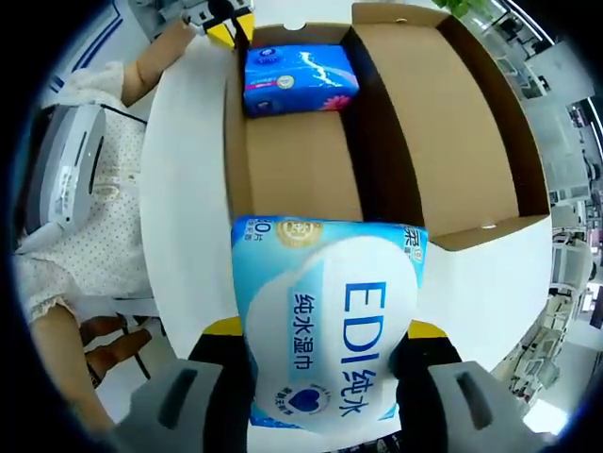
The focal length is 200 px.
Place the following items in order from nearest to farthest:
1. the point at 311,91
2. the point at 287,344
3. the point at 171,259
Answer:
the point at 287,344, the point at 311,91, the point at 171,259

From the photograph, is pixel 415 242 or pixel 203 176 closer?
pixel 415 242

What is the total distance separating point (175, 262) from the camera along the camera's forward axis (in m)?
0.213

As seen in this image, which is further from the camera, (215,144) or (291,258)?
(215,144)

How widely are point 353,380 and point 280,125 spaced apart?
266 mm

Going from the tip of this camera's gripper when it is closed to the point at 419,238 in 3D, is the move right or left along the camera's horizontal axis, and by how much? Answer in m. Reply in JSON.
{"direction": "right", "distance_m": 0.030}

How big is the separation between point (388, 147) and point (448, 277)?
22.8cm

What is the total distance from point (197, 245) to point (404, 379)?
250 millimetres

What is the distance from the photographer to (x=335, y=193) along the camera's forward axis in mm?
234

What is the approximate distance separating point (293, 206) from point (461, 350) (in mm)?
430

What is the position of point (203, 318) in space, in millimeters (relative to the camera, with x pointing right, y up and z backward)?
(-154, -119, -216)

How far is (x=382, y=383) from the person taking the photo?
65 millimetres

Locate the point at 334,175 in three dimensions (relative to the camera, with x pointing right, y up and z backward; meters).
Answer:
(0.022, 0.067, -0.235)

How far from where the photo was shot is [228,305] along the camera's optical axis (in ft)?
0.728

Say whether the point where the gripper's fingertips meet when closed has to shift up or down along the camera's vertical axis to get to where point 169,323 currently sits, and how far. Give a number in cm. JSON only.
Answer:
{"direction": "down", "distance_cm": 8.3}

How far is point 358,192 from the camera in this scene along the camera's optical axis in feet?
0.778

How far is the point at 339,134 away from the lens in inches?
9.44

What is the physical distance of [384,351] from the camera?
0.219 ft

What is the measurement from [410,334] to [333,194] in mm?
183

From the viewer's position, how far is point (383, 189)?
20.9 cm

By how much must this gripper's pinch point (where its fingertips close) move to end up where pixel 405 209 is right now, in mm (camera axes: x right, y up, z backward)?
(74, 75, -50)

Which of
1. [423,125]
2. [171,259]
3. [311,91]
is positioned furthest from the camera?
[171,259]

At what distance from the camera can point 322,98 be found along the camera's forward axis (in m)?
0.202

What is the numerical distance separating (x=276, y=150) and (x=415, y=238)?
0.208 metres

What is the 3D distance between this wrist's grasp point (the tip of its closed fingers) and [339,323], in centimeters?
6.8

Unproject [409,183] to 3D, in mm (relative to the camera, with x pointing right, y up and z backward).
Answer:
(84, 42, -164)
